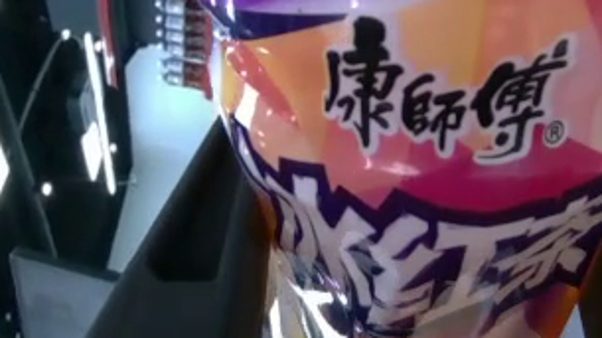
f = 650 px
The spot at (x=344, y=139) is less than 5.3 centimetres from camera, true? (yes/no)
no
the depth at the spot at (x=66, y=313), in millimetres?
Depth: 748 millimetres.
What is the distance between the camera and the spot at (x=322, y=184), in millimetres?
That's 74 millimetres.
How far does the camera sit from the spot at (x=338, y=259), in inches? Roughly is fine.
About 3 inches from the camera.
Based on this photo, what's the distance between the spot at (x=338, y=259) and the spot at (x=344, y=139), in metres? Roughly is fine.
Somewhere around 0.02 metres.
